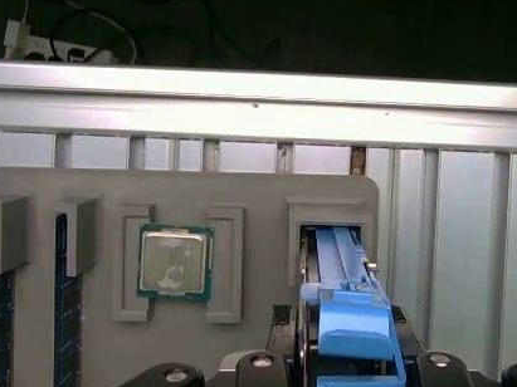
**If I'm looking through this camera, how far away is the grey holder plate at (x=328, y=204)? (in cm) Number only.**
25.3

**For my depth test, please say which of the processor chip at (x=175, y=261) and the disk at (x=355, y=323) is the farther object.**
processor chip

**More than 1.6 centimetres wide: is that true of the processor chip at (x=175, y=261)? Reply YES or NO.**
YES.

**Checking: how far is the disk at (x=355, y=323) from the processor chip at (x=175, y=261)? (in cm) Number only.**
15.5

